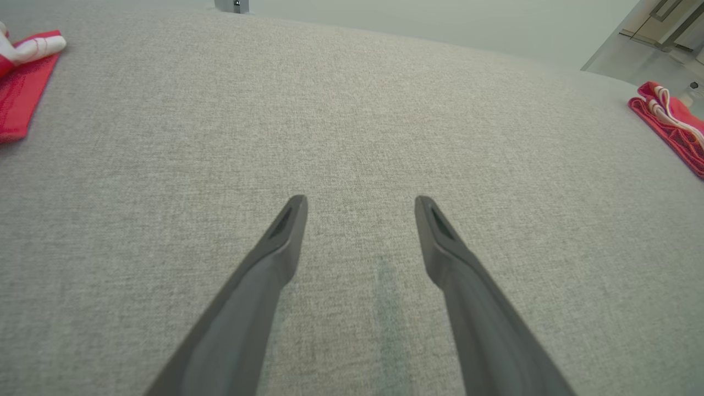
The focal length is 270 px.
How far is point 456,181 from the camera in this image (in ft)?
0.549

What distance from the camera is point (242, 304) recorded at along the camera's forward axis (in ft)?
0.210

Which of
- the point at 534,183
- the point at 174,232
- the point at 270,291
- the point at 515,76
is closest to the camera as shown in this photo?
the point at 270,291

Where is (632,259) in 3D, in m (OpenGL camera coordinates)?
(0.185, -0.047, -0.168)

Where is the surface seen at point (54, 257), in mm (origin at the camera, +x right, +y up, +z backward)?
(-121, -28, -102)

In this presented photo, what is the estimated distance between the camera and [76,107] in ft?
0.478

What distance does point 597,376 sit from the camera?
0.125 metres

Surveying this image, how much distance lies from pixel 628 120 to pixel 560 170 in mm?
219

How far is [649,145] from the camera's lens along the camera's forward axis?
27.6 centimetres

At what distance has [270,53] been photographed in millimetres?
218

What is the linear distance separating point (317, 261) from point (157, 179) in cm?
8.9

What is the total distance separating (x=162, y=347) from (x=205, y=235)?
0.045 meters

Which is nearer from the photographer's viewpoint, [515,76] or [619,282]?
[619,282]

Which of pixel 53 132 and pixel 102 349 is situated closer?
pixel 102 349

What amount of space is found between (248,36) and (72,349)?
0.239m

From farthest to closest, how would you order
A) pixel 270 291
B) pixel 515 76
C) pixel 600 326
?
pixel 515 76 > pixel 600 326 > pixel 270 291

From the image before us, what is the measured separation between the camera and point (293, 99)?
0.183m

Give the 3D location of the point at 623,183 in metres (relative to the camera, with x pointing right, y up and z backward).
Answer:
(0.225, 0.004, -0.212)

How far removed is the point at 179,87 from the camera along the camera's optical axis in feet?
0.560

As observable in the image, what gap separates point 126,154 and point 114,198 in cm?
2.7

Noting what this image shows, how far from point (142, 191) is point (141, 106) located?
0.207ft

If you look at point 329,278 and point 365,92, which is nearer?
point 329,278

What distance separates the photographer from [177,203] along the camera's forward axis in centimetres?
12.4
